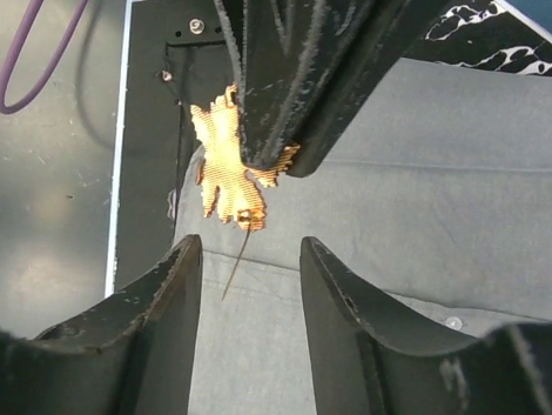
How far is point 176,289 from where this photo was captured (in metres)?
0.10

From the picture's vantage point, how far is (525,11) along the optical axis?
14.41 inches

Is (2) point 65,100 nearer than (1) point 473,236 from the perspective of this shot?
No

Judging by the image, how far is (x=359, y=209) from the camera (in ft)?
1.26

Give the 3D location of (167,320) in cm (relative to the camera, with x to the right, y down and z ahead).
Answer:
(-2.1, 2.2, 8.9)

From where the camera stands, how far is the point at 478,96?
0.37 metres

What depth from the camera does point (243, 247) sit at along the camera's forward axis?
402mm

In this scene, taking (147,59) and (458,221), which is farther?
(147,59)

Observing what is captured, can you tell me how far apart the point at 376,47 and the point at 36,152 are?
0.45 metres

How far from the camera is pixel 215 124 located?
14.8 centimetres

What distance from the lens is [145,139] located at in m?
0.43

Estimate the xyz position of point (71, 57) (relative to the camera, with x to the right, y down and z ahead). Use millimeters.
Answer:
(-213, -156, 459)

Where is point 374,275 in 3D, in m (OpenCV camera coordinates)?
(0.078, 0.054, 0.377)

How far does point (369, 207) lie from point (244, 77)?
0.27 m

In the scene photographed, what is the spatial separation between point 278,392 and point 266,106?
32.4 centimetres

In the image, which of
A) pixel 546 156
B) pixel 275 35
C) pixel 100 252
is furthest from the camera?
pixel 100 252

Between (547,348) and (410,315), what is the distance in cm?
5.3

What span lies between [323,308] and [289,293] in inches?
11.55

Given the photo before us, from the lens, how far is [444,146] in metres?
0.37

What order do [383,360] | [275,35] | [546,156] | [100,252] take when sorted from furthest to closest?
[100,252] → [546,156] → [275,35] → [383,360]

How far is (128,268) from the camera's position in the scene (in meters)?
0.43

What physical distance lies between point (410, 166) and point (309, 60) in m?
0.30
